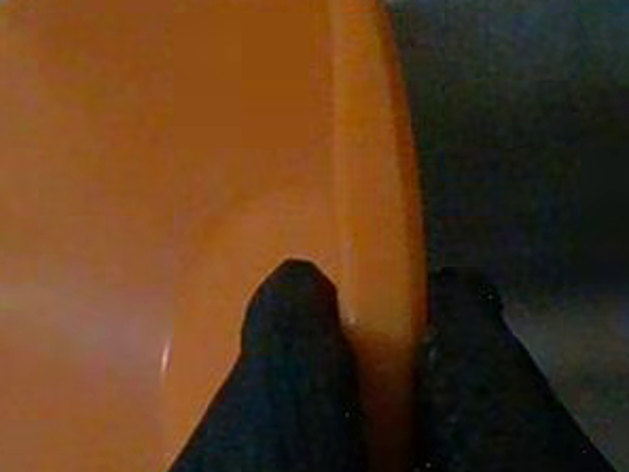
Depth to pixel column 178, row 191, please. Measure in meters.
0.198
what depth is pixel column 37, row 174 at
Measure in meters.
0.221
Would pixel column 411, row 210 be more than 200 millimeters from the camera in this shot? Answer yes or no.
No.
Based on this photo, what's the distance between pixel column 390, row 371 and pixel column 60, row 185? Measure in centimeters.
16.1
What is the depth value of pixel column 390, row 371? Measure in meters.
0.077
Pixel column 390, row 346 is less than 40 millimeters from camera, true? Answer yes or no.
No.
